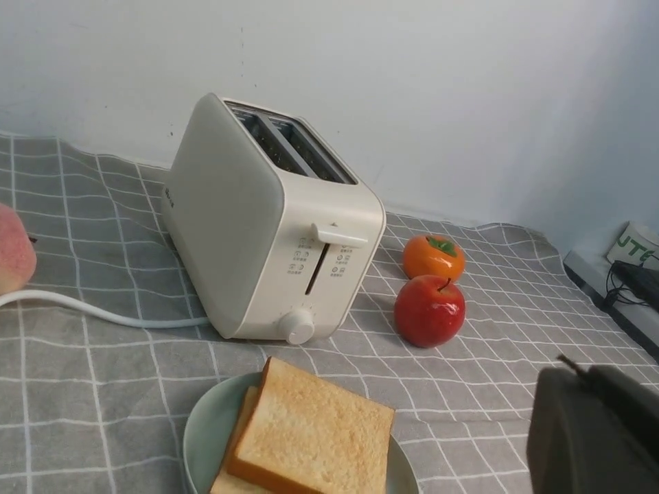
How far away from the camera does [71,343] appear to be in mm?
466

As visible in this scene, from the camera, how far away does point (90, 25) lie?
26.59 inches

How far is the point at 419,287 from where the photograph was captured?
0.651 m

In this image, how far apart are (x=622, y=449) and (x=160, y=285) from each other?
0.518 m

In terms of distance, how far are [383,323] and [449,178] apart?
0.425 meters

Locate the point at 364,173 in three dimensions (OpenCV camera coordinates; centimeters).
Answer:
(5.3, -11.3, 94.8)

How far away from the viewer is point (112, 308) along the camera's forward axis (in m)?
0.514

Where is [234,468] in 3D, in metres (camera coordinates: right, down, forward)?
(-0.059, 0.137, 0.383)

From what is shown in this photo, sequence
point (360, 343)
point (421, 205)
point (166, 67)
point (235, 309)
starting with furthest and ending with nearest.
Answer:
point (421, 205) → point (166, 67) → point (360, 343) → point (235, 309)

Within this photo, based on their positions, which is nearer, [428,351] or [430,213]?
[428,351]

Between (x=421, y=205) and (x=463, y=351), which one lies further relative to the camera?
(x=421, y=205)

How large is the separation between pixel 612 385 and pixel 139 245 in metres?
0.554

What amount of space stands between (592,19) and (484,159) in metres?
0.254

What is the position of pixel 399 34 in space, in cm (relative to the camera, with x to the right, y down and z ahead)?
(9.1, -27.8, 81.6)

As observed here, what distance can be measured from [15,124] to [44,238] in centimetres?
23.3

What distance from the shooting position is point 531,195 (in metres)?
1.116

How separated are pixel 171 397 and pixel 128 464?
0.223 feet

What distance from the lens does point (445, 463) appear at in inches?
20.47

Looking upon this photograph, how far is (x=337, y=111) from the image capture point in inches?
33.84

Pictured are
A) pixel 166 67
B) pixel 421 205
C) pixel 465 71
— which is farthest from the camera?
pixel 421 205

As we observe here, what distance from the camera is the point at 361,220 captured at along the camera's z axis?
19.83 inches

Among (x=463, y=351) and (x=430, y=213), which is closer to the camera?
(x=463, y=351)

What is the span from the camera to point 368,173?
0.952 m
